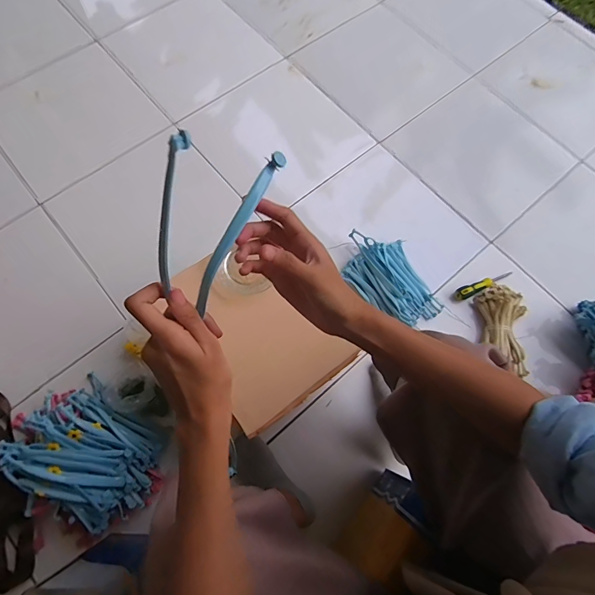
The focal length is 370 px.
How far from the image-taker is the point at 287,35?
1141mm

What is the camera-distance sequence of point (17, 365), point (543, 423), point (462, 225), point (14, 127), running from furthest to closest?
point (14, 127)
point (462, 225)
point (17, 365)
point (543, 423)

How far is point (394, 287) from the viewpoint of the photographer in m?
0.824

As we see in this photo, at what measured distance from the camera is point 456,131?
144.1cm

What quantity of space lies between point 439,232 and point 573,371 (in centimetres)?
44.7

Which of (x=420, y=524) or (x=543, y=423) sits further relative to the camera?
(x=420, y=524)

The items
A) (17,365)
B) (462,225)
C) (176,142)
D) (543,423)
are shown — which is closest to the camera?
(176,142)

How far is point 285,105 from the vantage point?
1035 mm

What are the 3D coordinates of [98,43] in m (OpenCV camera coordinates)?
(-0.564, -0.719, 1.048)

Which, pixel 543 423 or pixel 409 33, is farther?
pixel 409 33

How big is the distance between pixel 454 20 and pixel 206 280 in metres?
1.663

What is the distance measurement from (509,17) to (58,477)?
180.7 centimetres

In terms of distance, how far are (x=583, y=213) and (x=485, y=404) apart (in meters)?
1.090

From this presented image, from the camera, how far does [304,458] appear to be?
809mm

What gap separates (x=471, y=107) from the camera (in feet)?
4.217

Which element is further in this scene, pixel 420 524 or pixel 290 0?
pixel 290 0

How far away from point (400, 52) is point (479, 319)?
0.938 metres

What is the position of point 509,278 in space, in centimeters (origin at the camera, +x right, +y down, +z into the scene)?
(51.0, -4.6, 88.9)

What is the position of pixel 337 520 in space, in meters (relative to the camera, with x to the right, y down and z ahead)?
(0.070, 0.387, 0.643)

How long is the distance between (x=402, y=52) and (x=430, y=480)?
1.286 metres

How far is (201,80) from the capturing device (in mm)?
1175

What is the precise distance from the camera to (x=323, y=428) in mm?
788

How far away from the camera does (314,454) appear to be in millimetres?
795
